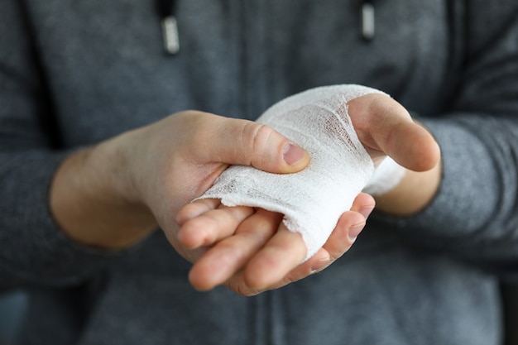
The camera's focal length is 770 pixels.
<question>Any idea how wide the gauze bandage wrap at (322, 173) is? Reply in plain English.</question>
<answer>7.6 centimeters or so.</answer>
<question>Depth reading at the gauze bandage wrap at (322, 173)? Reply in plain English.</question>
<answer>Depth: 39.0 centimeters.</answer>
